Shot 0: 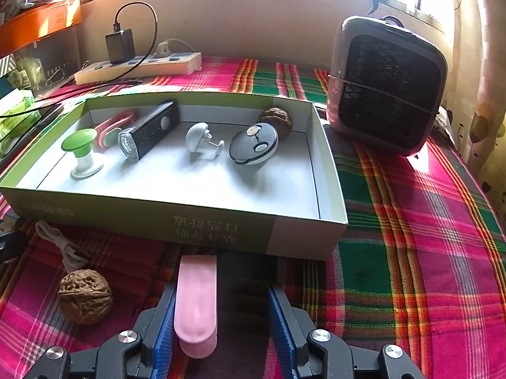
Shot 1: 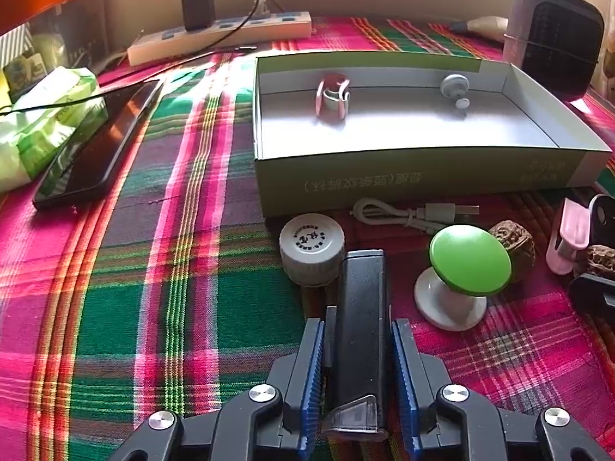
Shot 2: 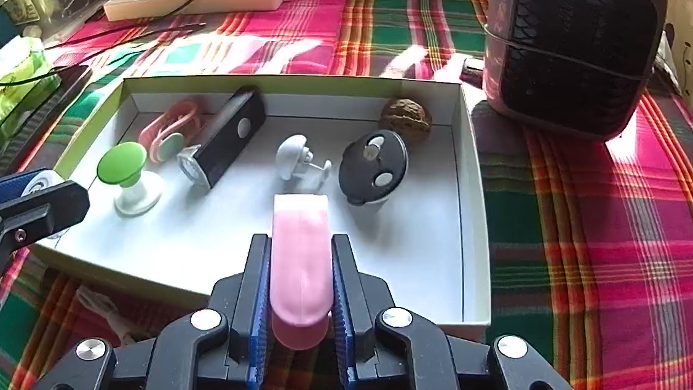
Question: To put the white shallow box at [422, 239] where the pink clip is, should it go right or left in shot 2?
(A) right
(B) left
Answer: B

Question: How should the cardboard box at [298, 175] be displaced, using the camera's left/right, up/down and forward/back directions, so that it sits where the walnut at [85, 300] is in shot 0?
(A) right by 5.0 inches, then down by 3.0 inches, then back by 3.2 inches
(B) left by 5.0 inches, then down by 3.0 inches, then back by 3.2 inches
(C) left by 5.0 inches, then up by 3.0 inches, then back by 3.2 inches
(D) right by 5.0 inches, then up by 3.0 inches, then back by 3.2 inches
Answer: B

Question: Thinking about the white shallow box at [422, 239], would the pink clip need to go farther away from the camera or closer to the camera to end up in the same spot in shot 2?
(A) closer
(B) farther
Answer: B

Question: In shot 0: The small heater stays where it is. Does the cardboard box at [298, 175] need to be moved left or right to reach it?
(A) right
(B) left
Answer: A

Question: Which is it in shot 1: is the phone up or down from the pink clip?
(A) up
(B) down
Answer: A

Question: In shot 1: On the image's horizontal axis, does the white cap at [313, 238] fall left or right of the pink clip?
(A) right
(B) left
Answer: B

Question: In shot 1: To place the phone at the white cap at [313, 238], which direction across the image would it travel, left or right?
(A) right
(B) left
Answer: A

